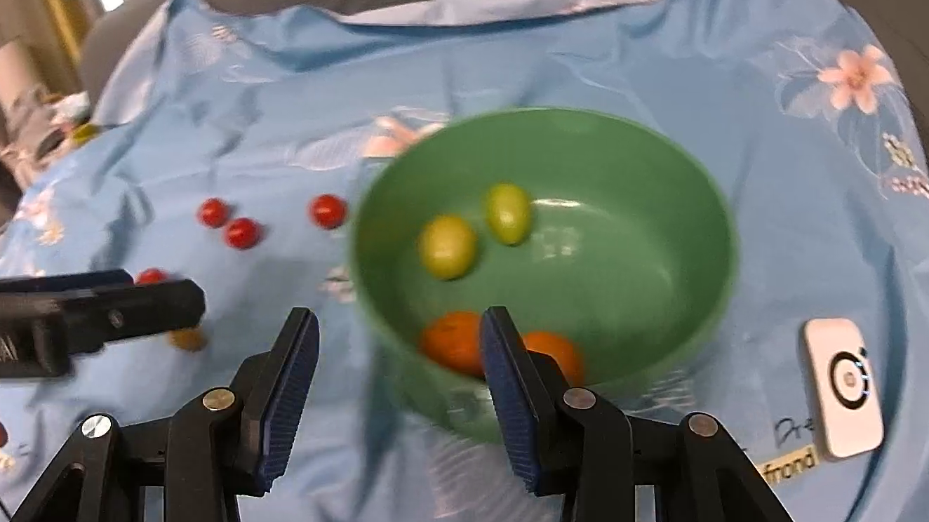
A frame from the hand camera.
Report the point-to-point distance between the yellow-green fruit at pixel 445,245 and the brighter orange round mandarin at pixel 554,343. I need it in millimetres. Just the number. 100
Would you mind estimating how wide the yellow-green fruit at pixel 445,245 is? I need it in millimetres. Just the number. 37
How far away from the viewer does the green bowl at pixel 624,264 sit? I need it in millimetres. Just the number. 249
